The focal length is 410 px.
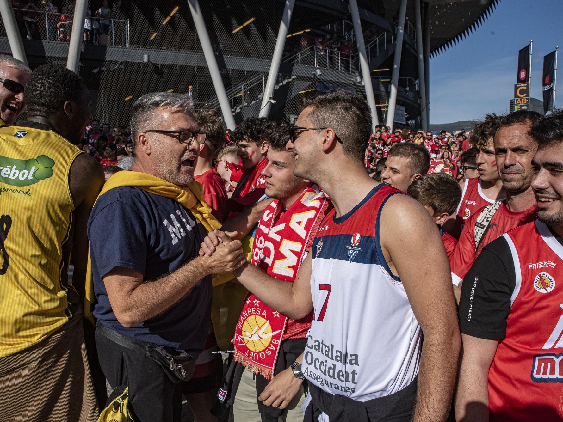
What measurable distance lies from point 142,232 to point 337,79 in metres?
21.1

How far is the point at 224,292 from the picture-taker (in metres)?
3.09

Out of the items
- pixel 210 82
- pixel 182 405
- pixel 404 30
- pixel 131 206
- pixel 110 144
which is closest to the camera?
pixel 131 206

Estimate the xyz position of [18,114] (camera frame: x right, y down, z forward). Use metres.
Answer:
(-1.94, -0.71, 2.96)

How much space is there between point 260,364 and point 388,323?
1037mm

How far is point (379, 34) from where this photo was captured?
27.6 metres

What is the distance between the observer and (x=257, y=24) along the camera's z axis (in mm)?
20773

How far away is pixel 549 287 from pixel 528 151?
1.51 meters

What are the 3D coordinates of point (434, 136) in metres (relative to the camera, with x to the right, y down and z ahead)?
(7.76, -3.78, 21.00)

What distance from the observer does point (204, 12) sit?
1948 centimetres

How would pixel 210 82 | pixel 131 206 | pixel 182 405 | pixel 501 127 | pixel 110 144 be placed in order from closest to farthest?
pixel 131 206
pixel 501 127
pixel 182 405
pixel 110 144
pixel 210 82

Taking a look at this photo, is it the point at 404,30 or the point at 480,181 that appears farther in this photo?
the point at 404,30

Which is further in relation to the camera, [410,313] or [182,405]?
[182,405]

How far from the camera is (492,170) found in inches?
150

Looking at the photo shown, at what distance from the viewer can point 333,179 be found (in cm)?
199

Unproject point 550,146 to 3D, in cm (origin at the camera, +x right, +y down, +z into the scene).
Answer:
(108, -26, 167)

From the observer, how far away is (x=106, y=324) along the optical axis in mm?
2118

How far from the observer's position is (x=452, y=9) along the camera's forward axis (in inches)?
1400

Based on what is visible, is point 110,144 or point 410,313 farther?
point 110,144

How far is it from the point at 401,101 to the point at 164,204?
102 feet

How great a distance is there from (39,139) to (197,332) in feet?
4.38

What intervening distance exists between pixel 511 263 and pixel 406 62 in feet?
117

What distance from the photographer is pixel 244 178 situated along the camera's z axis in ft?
14.8
